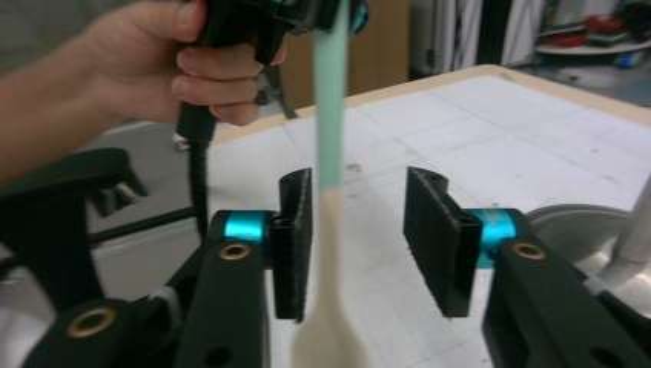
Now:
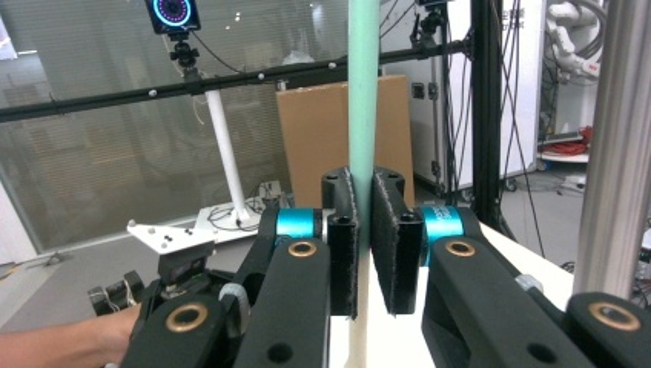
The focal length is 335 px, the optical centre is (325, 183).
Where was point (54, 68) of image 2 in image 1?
out of view
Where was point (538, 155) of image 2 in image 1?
[535, 48]
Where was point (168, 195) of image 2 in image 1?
hidden
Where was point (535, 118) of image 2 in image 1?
[539, 3]
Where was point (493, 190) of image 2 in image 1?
hidden
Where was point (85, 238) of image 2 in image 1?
hidden
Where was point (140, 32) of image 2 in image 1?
out of view
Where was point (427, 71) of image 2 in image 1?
out of view
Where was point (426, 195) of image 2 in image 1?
hidden
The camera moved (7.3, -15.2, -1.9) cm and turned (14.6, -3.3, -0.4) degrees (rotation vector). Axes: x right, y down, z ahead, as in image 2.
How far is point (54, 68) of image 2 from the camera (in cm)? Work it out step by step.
Same point in image 1: out of view, so can't triangulate
Estimated depth ~ 217.9 cm
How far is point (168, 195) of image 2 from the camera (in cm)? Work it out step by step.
Same point in image 1: hidden, so can't triangulate
Estimated depth ~ 268.1 cm
